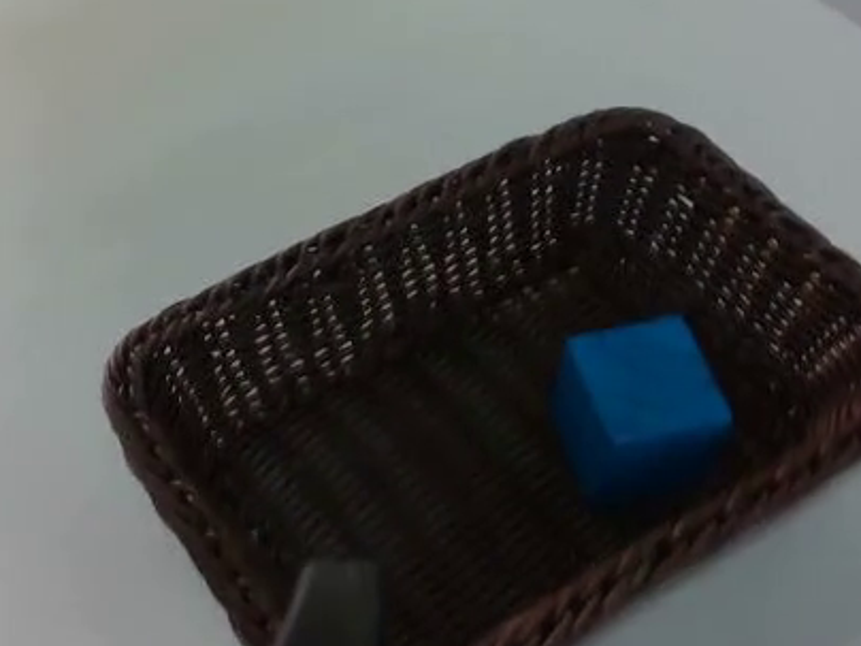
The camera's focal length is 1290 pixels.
### Would you say the cube at (640, 404) is wider than 140 mm?
no

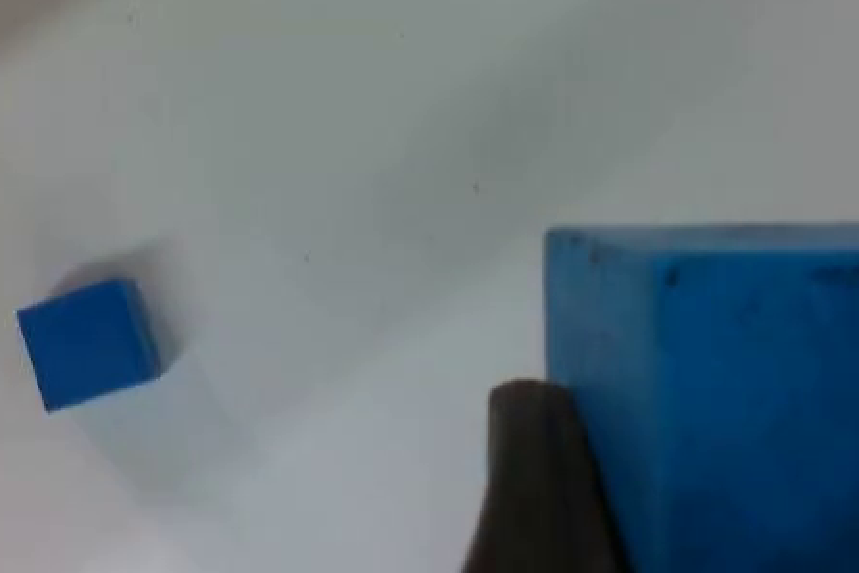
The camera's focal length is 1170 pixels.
### Would you say the small blue block at (89, 345) is wider than 60 mm?
no

